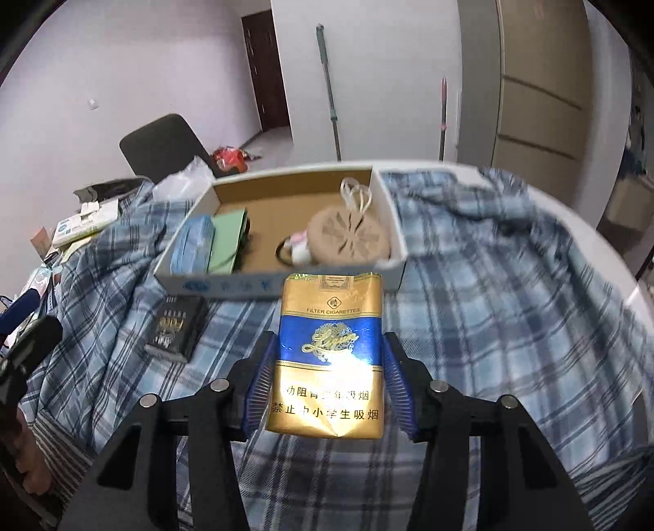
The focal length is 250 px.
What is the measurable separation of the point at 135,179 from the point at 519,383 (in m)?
0.730

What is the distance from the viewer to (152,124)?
0.655m

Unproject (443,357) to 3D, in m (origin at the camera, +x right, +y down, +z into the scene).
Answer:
(0.091, 0.065, 0.170)

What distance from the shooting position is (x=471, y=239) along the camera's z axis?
0.250 m

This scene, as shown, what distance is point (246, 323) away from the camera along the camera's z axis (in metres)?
0.214

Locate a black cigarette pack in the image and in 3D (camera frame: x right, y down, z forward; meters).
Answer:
(175,327), at (-0.132, 0.048, 0.190)

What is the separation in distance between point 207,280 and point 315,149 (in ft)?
4.281

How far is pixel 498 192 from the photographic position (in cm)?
26.2

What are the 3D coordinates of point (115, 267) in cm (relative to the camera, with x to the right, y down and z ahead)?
(-30.3, -0.8, 26.9)

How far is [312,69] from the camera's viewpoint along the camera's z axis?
38.23 inches

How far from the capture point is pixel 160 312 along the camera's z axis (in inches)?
7.95

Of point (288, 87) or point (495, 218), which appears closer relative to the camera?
point (495, 218)

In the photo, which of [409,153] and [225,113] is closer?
[409,153]

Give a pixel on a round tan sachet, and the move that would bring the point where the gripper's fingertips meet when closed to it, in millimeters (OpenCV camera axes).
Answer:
[347, 237], offset (19, -69, 100)

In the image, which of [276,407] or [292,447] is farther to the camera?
[292,447]

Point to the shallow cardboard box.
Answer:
[277,284]

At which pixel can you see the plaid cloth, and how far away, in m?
(490,327), 0.171 m

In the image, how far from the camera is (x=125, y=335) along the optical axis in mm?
209

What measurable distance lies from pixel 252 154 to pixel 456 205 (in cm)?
310.1

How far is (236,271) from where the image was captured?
0.844ft

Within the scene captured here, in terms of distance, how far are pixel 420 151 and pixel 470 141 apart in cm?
31.8
